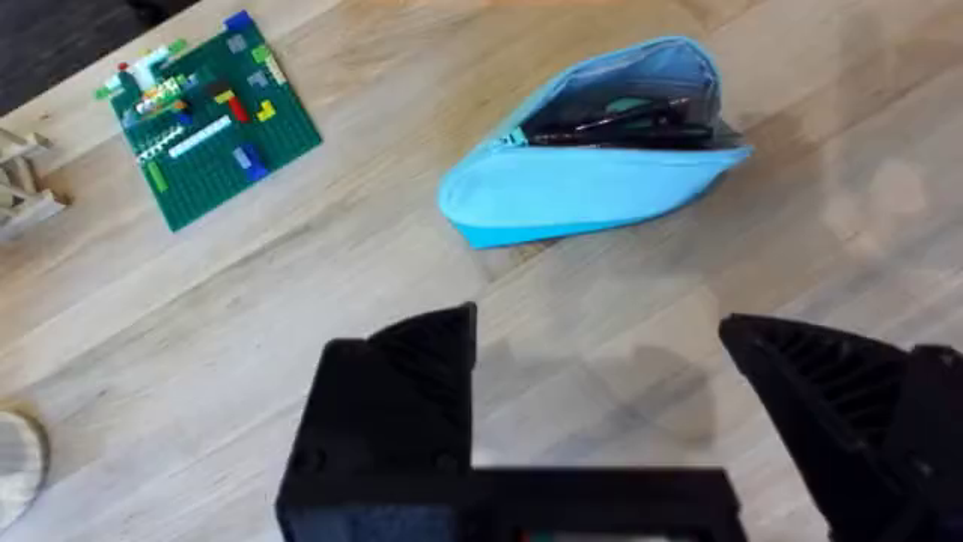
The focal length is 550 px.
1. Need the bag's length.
Taking its longest dimension, the bag measures about 0.226 metres.
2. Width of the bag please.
The true width of the bag is 0.122 metres.
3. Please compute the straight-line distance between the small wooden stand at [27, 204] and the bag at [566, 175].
The Euclidean distance from the small wooden stand at [27, 204] to the bag at [566, 175] measures 0.493 metres.
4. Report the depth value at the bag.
From the lens, the bag is about 0.391 metres away.
